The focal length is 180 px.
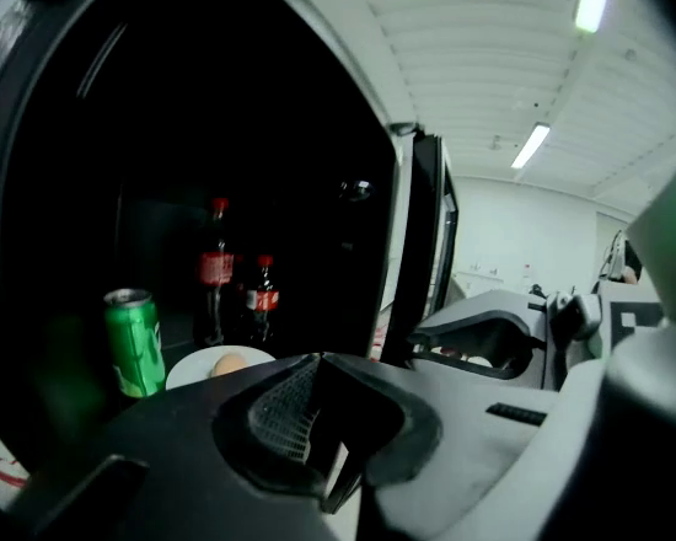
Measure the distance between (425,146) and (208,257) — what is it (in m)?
0.363

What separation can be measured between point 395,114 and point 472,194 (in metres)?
2.499

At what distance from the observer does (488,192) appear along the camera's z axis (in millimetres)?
3107

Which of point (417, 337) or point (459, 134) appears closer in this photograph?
point (417, 337)

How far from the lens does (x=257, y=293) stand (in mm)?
302

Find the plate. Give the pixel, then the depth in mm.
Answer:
(189, 369), 205 mm

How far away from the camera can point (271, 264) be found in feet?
1.071

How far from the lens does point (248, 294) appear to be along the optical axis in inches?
11.95

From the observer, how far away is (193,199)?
0.272 m

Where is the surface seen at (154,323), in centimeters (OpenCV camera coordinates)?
(-20.3, 6.3, 14.8)

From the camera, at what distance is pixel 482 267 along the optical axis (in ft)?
10.717

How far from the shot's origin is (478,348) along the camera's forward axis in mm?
131

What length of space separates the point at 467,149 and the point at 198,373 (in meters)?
4.231

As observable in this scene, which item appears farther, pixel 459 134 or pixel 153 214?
pixel 459 134

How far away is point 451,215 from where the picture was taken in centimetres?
49.7

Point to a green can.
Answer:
(133,344)

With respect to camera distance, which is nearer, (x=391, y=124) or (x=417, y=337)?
(x=417, y=337)

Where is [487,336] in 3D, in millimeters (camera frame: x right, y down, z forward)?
(119, 52, 124)

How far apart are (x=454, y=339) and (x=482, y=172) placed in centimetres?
456.4
